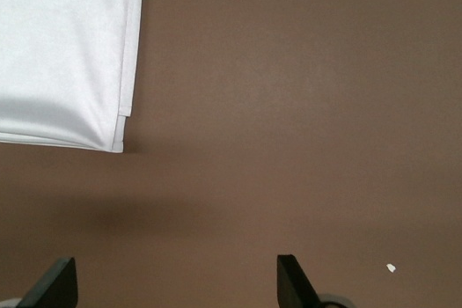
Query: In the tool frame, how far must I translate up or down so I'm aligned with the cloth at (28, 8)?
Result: 16.8 cm up
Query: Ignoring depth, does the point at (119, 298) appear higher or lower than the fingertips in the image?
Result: lower
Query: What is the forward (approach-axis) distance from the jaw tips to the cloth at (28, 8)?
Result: 20.1 cm
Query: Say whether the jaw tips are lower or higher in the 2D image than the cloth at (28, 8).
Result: lower
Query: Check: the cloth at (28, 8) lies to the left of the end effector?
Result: yes
